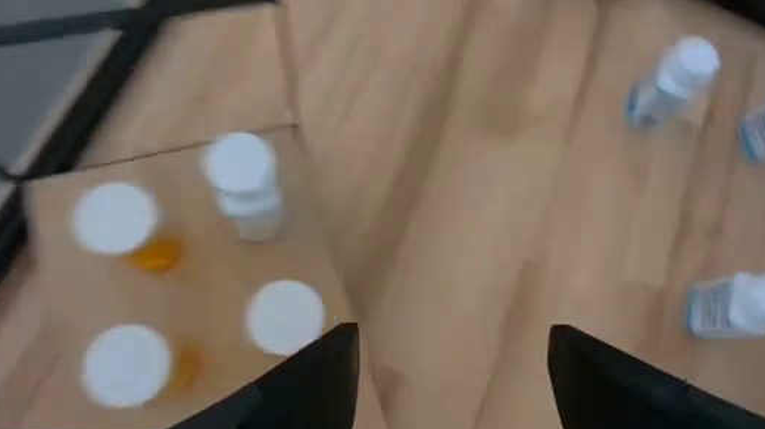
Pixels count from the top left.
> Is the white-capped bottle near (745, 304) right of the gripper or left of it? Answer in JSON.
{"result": "right"}
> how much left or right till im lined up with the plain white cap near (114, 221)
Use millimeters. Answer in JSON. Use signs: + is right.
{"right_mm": -191}
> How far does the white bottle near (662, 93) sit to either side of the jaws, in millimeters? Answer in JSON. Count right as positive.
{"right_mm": 215}
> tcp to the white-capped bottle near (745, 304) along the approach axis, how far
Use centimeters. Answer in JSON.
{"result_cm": 25.4}
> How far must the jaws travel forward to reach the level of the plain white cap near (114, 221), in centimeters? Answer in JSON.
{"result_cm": 17.4}
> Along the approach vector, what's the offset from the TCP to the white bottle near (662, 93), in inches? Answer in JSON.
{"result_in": 14.7}
